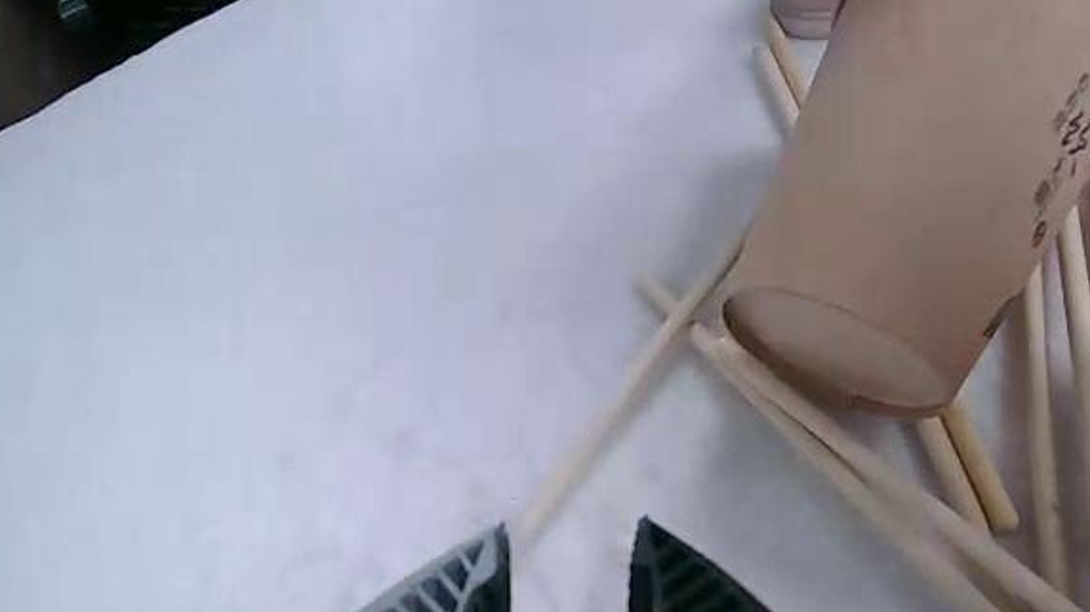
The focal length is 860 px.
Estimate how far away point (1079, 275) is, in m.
0.191
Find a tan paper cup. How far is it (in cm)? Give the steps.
Pixel: (989, 61)
Opposite edges: (816, 80), (1053, 234)
Span in pixels = √((1053 − 816)² + (234 − 80)²) = 283 px
Physical span ≈ 5.4 cm
Distance from the camera = focal length × physical span / span in pixels = 860 × 5.4 / 283 = 16.4 cm
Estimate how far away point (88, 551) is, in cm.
23.5
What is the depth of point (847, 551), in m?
0.183
